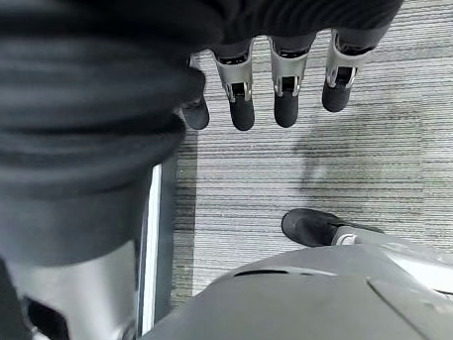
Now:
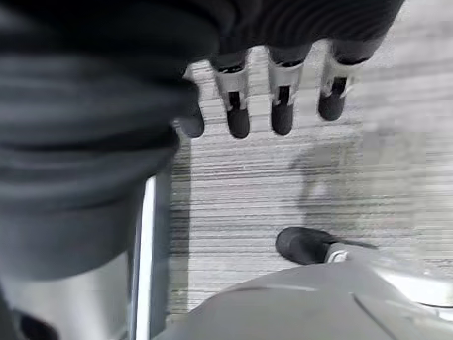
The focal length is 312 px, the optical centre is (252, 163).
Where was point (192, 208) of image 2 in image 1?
[198, 186]
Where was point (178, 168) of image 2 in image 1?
[185, 145]
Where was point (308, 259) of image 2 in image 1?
[314, 241]
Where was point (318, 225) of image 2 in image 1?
[325, 208]
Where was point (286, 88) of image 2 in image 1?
moved
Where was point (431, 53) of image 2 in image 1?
[452, 34]
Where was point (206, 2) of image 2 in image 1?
on the gripper
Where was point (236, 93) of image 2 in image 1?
moved
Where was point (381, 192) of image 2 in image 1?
[391, 177]
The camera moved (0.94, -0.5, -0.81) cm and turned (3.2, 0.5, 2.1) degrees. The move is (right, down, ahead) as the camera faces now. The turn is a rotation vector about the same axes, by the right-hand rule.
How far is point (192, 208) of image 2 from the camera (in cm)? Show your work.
Same point in image 1: (198, 186)
Lens distortion: small
Corrected for the turn = (198, 186) rotated by (-3.2, -0.5, -2.1) degrees = (196, 206)
Disparity in x = 196 - 192 = 4 px, too small to triangulate
Depth by eye ≈ 60.5 cm
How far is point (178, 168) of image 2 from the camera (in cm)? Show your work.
Same point in image 1: (185, 145)
Lens distortion: small
Corrected for the turn = (185, 145) rotated by (-3.2, -0.5, -2.1) degrees = (182, 165)
Disparity in x = 182 - 178 = 4 px, too small to triangulate
Depth by eye ≈ 61.7 cm
